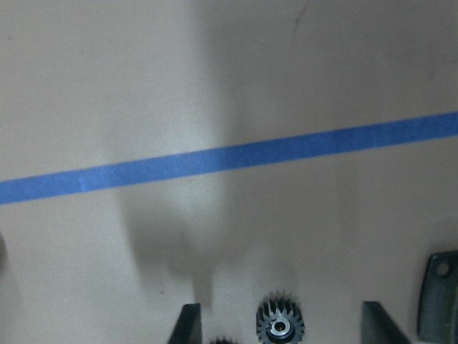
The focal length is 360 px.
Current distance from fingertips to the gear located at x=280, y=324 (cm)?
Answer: 0.6
